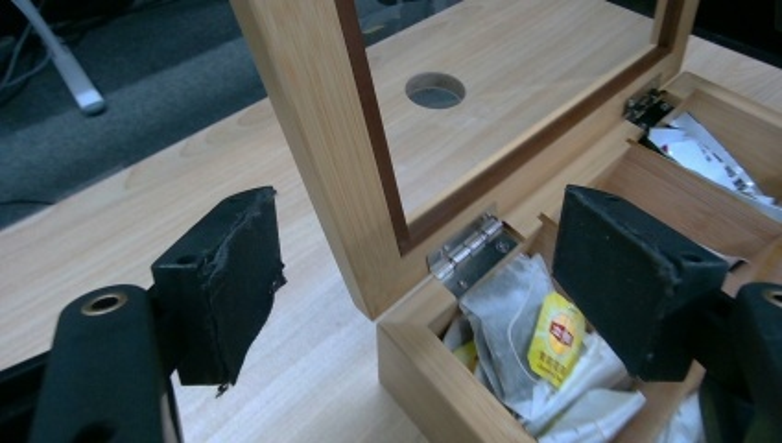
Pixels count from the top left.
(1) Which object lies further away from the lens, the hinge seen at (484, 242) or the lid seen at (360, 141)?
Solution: hinge
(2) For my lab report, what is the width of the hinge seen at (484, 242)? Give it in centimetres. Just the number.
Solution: 1.9
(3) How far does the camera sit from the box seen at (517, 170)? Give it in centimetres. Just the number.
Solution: 16.0
